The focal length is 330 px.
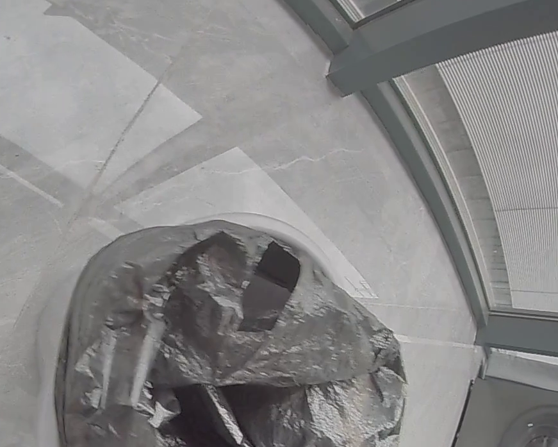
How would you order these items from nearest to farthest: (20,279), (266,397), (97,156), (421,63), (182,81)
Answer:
(266,397) < (20,279) < (97,156) < (182,81) < (421,63)

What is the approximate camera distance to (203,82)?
1.576 ft

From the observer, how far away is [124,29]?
0.40 m

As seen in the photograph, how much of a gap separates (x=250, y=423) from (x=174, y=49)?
47.9 centimetres

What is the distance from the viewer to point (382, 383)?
22.1 cm

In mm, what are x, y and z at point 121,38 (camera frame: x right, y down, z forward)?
(-187, -256, 390)

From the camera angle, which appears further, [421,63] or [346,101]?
[346,101]

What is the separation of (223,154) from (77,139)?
0.21 metres

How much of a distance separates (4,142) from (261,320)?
0.34 meters

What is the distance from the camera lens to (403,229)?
92.9cm

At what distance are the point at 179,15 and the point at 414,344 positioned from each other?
0.99m

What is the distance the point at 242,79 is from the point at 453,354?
1330mm

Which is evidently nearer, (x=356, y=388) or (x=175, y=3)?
(x=356, y=388)

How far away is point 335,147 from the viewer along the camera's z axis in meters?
0.71

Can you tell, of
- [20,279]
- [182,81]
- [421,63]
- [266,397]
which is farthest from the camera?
[421,63]

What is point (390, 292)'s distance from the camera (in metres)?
0.85

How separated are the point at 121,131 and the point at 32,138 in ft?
0.36

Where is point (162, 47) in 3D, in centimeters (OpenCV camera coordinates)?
(-14.6, -25.6, 43.6)

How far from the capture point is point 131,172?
379 millimetres

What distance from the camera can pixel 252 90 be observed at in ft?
1.82

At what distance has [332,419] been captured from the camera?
200 mm

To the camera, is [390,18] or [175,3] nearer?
[175,3]

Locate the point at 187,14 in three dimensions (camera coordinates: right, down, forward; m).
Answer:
(-0.117, -0.331, 0.478)
